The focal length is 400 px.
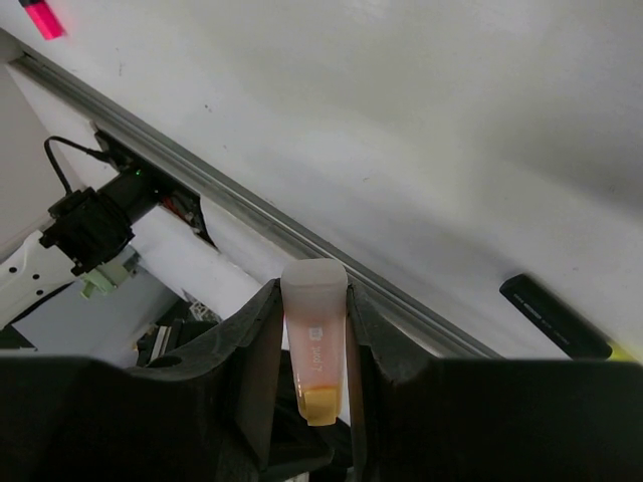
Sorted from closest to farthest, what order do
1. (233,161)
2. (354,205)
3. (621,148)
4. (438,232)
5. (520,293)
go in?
1. (621,148)
2. (520,293)
3. (438,232)
4. (354,205)
5. (233,161)

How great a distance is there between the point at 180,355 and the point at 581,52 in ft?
0.601

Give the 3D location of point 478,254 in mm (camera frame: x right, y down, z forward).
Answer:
(103, 11, 273)

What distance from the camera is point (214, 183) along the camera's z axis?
1.494 feet

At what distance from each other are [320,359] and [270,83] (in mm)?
202

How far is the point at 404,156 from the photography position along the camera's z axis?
252 mm

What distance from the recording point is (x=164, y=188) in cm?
52.9

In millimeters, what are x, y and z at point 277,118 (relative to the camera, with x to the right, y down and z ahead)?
(-40, -91, 302)

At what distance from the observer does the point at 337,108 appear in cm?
25.9

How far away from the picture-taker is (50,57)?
482 millimetres

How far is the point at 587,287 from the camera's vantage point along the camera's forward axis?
237mm

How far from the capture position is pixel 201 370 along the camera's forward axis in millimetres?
67

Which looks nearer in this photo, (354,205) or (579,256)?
(579,256)

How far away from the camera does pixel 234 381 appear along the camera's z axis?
0.072m

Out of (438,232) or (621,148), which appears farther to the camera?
(438,232)

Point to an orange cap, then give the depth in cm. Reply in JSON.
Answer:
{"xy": [313, 341], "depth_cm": 15.7}

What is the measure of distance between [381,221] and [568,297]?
0.454 ft

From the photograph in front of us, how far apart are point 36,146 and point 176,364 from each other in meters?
0.808
